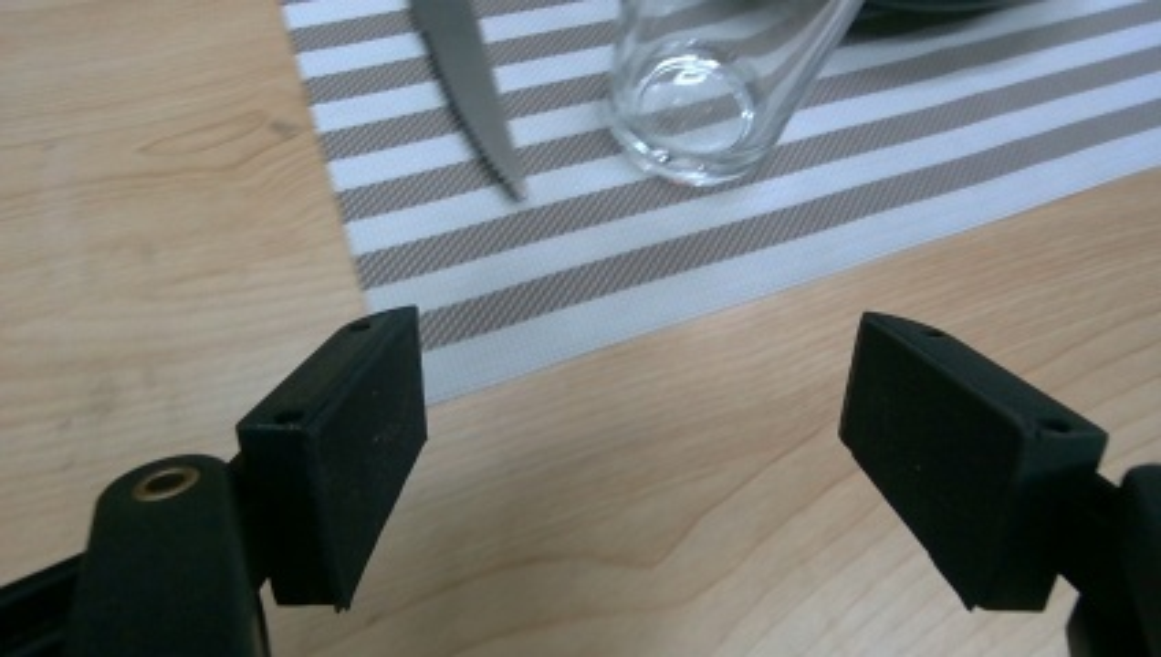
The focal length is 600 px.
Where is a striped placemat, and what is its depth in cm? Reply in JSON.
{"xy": [973, 116], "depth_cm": 21.0}
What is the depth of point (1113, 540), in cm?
6.3
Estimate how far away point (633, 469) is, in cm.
15.4
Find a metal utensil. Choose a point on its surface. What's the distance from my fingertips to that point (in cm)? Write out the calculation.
Where the fingertips would meet: pixel (634, 362), depth ≈ 11.2 cm
Metal utensil: pixel (488, 138), depth ≈ 18.2 cm
Ahead = object depth − fingertip depth = 18.2 − 11.2 = 7.0 cm
Right of the fingertips ≈ -3.8 cm
Down from the fingertips ≈ -6.5 cm
Distance = √(ahead² + right² + down²) = √(7.0² + (-3.8)² + (-6.5)²) = 10.3 cm
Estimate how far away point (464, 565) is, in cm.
14.2
